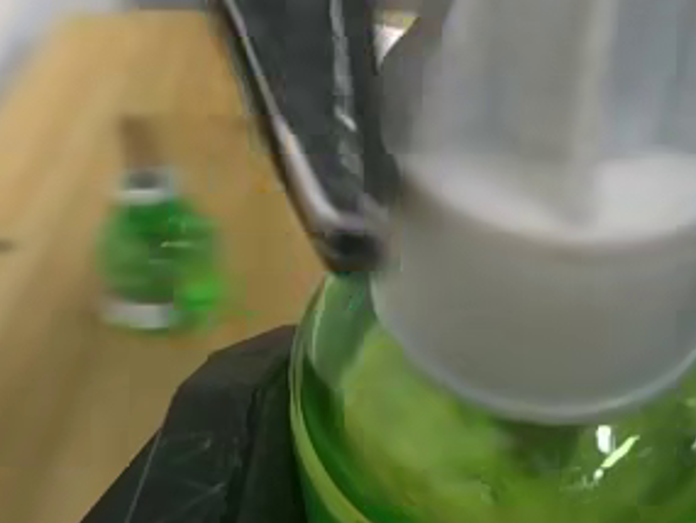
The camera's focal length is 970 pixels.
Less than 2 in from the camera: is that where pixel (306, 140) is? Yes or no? No.
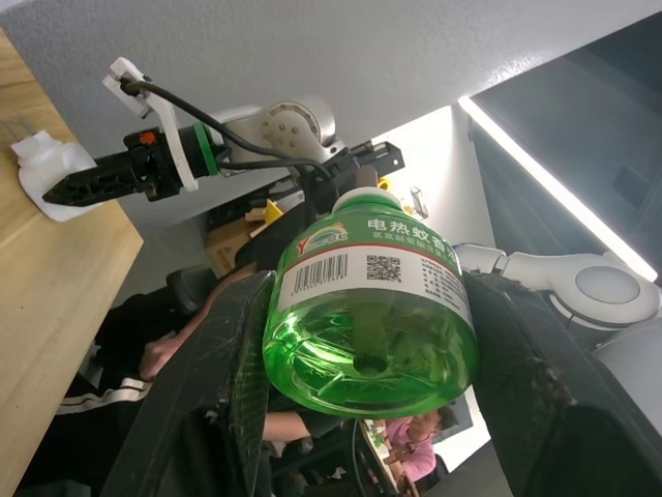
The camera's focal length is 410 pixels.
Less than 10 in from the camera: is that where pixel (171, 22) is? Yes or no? No.
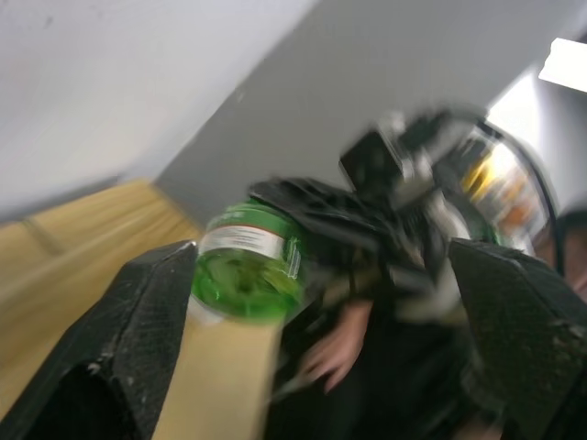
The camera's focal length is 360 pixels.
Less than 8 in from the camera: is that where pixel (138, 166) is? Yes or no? No.
